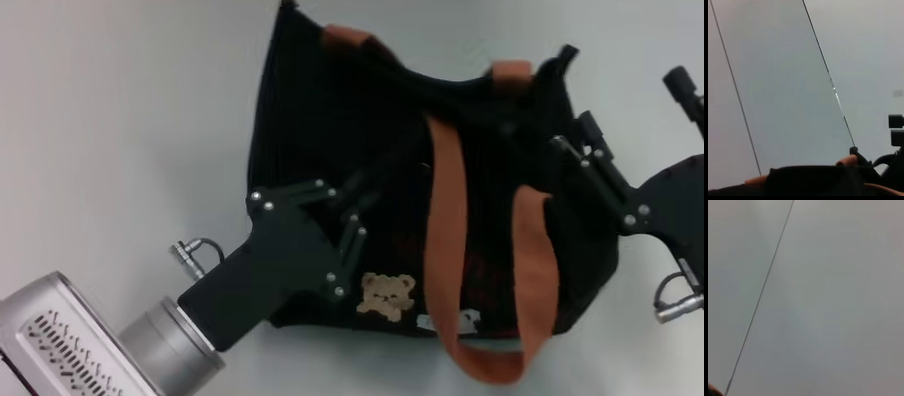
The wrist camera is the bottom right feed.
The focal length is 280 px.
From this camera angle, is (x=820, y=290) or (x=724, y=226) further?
(x=724, y=226)

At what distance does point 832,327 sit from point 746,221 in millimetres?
392

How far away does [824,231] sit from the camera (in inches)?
26.39

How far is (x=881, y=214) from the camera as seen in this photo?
24.78 inches

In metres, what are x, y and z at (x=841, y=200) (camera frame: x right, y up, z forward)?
(0.085, 0.231, 0.683)

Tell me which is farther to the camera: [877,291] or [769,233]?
[769,233]

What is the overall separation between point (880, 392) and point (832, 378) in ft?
0.281

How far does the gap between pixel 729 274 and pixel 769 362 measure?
0.262 metres

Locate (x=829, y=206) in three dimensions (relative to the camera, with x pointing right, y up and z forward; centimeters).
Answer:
(5.6, 21.9, 69.0)

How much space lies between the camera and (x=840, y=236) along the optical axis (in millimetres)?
646

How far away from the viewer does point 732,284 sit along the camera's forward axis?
698 millimetres

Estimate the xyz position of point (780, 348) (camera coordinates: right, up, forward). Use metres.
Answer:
(-0.052, -0.103, 0.576)

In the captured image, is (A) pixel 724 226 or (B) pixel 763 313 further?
(A) pixel 724 226

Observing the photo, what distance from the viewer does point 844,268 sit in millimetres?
611

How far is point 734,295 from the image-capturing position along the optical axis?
67.9 cm

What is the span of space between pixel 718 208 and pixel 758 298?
13.31 inches

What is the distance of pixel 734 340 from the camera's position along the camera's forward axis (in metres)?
0.623

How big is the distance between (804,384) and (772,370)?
2.91 inches

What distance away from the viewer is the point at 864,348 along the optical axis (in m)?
0.525

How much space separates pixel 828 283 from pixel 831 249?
8.5 centimetres

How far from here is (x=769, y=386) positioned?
552 millimetres
